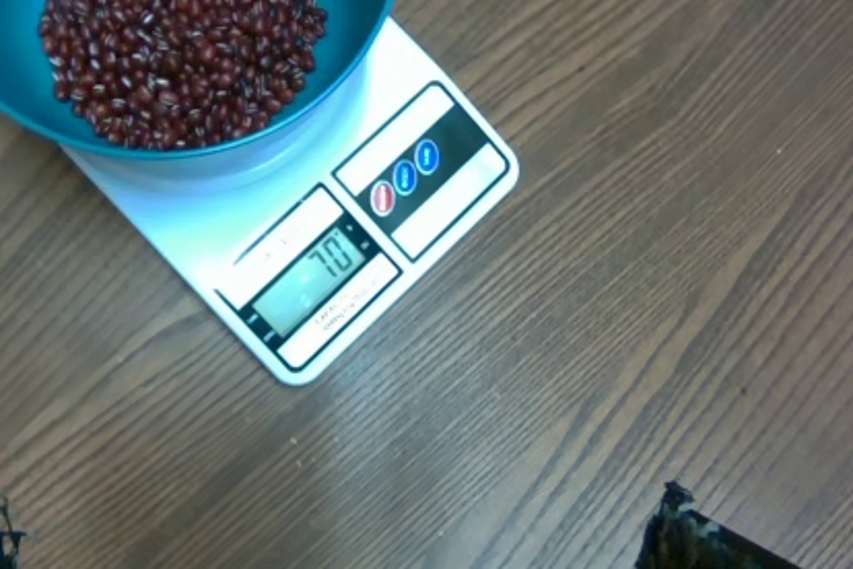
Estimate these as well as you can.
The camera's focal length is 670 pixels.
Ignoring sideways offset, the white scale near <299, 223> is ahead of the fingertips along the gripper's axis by 0.21 meters.
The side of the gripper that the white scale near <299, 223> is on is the left.
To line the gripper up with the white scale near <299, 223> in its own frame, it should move 0.01 meters to the left and 0.03 meters down.
